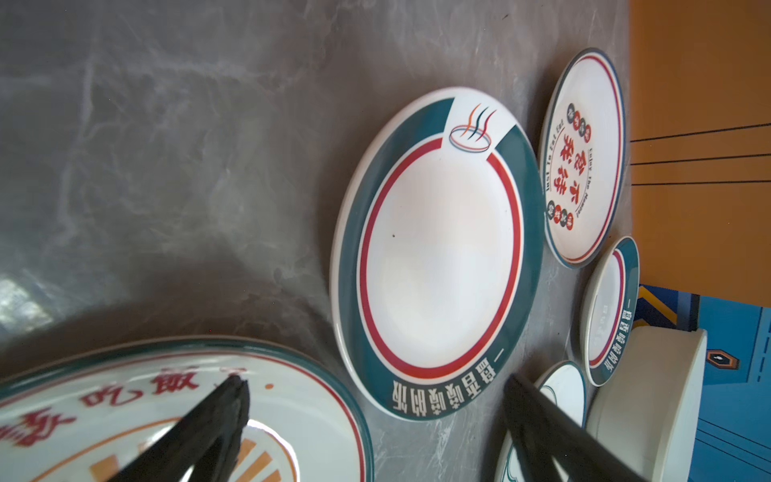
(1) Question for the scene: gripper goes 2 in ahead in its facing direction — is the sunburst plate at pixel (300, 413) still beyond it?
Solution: no
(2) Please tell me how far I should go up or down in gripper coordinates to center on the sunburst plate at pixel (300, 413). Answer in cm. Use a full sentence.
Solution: The gripper's vertical error to the sunburst plate at pixel (300, 413), expressed in its own frame, is 4.4 cm down.
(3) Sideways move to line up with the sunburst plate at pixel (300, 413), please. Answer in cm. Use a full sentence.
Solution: The left/right gap between the gripper fingers and the sunburst plate at pixel (300, 413) measures 3.6 cm to the left.
